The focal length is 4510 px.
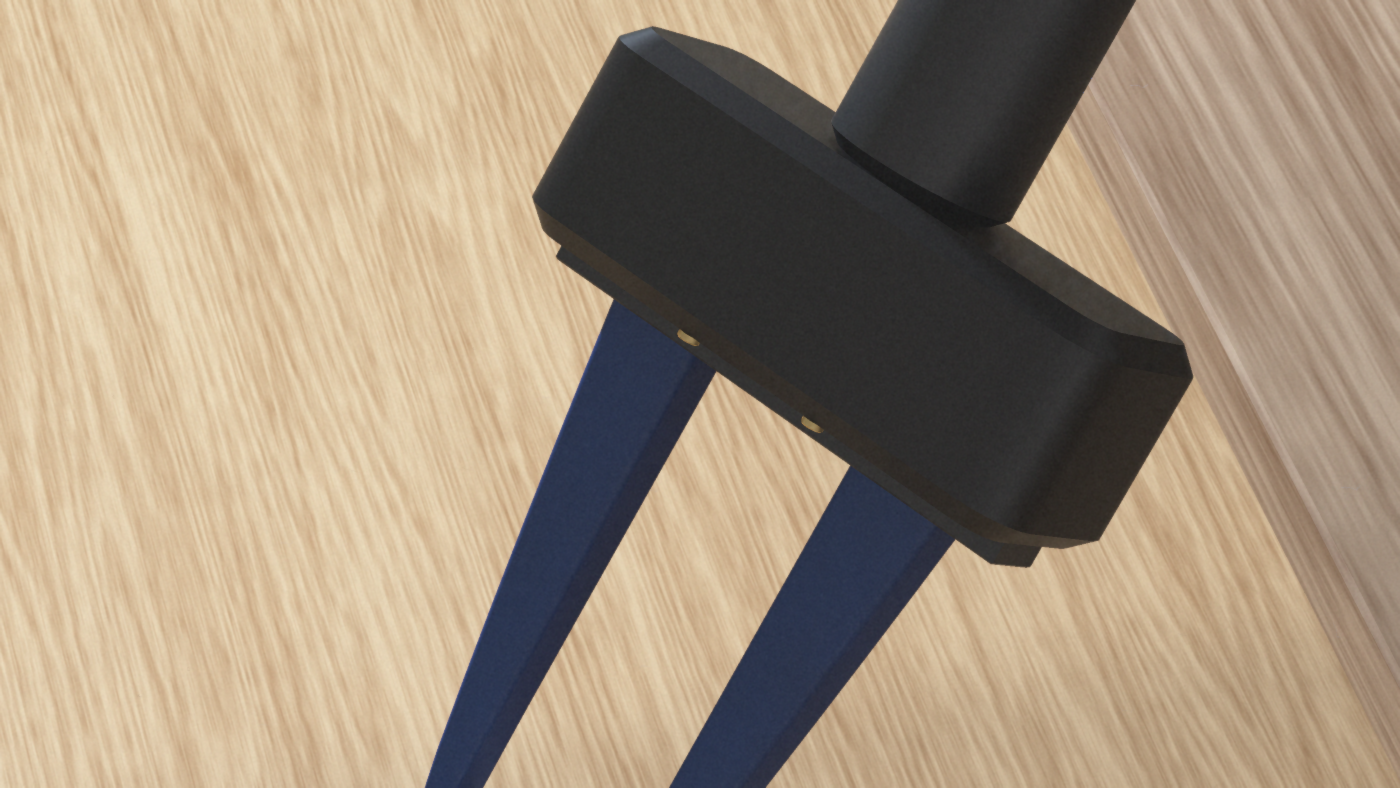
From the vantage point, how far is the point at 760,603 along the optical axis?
227.1 centimetres

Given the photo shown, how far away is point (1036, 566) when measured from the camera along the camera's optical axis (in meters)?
2.307

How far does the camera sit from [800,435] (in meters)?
2.359

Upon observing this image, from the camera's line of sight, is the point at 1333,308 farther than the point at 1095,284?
Yes

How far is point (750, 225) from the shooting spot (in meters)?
0.896

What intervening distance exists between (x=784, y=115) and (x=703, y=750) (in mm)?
130

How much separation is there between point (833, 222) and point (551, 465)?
92 millimetres

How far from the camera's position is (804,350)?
888 mm

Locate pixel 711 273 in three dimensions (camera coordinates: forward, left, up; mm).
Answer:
(900, -2, 24)

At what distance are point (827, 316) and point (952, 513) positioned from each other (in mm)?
47

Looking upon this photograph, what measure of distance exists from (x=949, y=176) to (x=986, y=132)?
0.011 metres

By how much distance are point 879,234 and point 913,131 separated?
0.022 m

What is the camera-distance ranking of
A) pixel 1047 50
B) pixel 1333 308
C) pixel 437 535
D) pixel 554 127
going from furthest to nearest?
pixel 554 127 → pixel 437 535 → pixel 1333 308 → pixel 1047 50

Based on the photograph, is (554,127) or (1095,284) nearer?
(1095,284)

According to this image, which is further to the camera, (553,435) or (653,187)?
(553,435)

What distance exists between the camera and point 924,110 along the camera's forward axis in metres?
0.886

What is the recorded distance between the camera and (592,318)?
240.7 centimetres

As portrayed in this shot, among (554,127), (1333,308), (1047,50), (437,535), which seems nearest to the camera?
(1047,50)

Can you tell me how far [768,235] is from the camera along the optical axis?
894 millimetres

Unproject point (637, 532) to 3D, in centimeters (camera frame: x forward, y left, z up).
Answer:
(229.8, 3.2, -7.1)

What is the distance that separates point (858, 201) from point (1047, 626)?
4.625 ft

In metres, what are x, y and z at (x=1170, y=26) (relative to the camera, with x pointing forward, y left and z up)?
(1.534, -0.160, 0.125)

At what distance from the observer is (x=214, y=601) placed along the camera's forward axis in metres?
2.238
